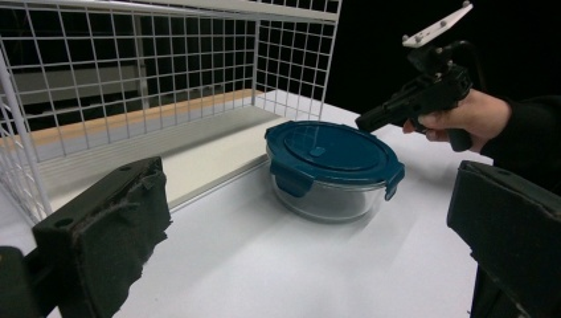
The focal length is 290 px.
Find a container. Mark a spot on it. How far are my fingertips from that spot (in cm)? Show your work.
Where the fingertips would meet: pixel (305, 178), depth: about 11.4 cm
Container: pixel (331, 167), depth: about 28.7 cm
Ahead = object depth - fingertip depth = 28.7 - 11.4 = 17.3 cm
Right of the fingertips: about 4.1 cm
Down from the fingertips: about 0.1 cm
Distance = sqrt(ahead^2 + right^2 + down^2) = sqrt(17.3^2 + 4.1^2 + 0.1^2) = 17.8 cm
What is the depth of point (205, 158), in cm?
37.4
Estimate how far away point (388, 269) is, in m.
0.262
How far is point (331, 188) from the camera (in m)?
0.277
